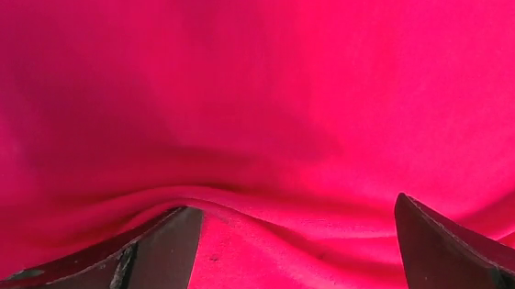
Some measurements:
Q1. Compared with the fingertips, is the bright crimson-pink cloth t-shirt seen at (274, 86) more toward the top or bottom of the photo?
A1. top

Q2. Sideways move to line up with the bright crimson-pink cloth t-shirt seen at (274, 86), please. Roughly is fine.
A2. left: 8 millimetres

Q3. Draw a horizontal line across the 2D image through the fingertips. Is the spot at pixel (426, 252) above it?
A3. no

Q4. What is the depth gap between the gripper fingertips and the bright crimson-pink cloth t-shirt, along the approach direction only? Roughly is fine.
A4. 32 millimetres

